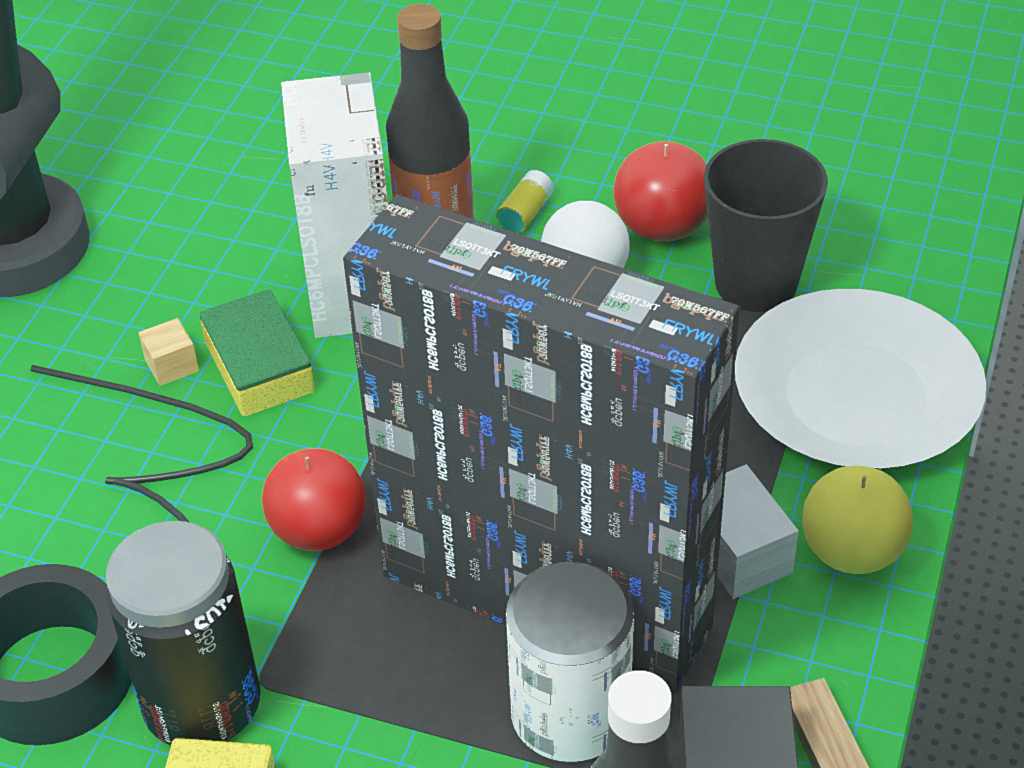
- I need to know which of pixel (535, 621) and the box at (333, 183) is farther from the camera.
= box at (333, 183)
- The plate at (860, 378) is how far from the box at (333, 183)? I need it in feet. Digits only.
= 1.3
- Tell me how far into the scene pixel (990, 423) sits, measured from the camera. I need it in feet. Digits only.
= 8.2
